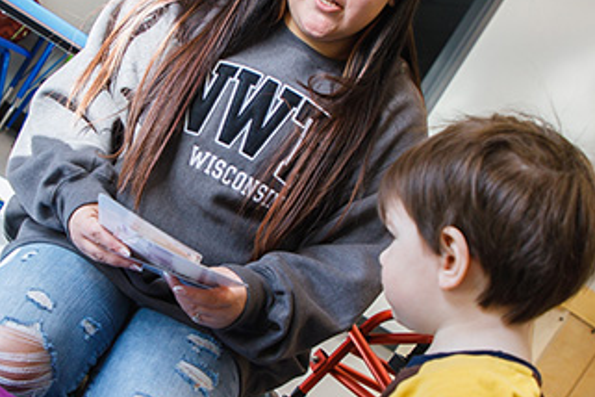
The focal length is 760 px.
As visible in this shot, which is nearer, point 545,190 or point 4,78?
point 545,190

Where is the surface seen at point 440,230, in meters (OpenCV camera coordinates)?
(0.14, 0.03, 0.81)

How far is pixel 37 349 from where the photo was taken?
3.42 ft

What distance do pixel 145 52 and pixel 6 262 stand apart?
41cm

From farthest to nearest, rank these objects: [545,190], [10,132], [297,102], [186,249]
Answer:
[10,132]
[297,102]
[186,249]
[545,190]

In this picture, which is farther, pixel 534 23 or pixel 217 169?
pixel 534 23

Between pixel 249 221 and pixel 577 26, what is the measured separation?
3881 mm

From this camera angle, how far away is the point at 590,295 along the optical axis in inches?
161

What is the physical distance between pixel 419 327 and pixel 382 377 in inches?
35.3

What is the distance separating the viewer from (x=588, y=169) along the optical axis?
32.5 inches

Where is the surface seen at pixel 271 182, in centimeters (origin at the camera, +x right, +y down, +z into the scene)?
(-4, -2, 119)

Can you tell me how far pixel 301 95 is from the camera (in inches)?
47.8

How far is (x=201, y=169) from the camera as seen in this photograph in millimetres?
1168

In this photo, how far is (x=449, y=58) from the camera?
14.3 ft

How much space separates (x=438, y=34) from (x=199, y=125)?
527cm

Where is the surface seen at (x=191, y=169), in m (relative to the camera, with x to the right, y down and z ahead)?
(-0.16, -0.04, 1.17)

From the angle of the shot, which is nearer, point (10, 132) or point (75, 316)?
point (75, 316)

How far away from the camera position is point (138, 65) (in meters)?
1.23

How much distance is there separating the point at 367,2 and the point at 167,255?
561mm

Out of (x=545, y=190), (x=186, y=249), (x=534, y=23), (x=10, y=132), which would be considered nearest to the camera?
(x=545, y=190)

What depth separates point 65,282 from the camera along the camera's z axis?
108 centimetres

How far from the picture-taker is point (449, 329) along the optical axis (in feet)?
2.63

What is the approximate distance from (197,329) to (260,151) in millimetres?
291
